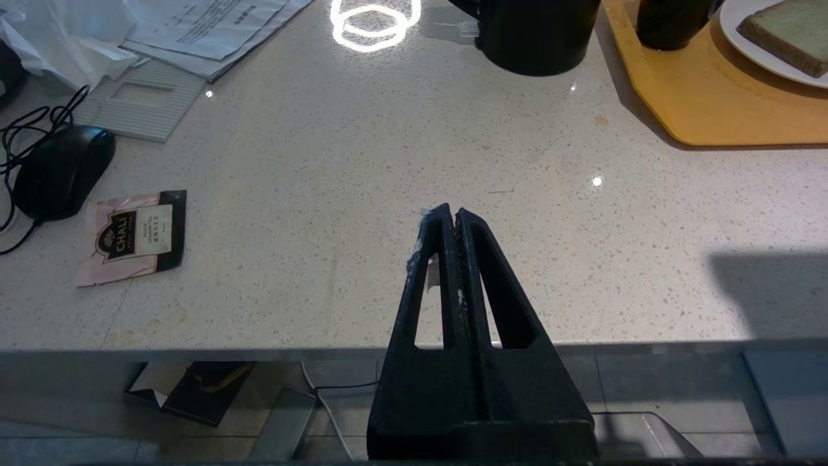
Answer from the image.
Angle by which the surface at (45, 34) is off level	27 deg
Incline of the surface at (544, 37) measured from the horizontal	84 deg
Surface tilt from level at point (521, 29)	86 deg
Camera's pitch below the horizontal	58 deg
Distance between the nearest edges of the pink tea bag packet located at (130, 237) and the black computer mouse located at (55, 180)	0.009 metres
